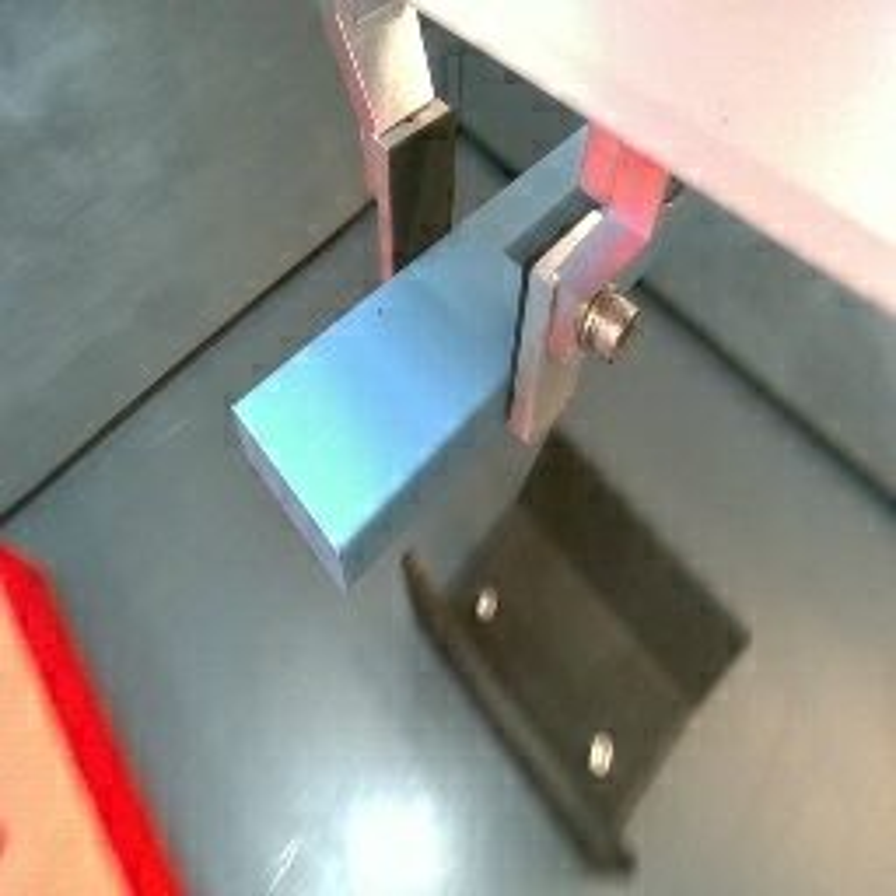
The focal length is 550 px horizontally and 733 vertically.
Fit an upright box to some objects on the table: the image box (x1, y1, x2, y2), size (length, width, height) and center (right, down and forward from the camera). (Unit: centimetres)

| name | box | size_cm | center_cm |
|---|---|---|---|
| black metal bracket | [402, 438, 746, 872] | [11.6, 10.7, 6.6] | [5.9, 6.3, 25.8] |

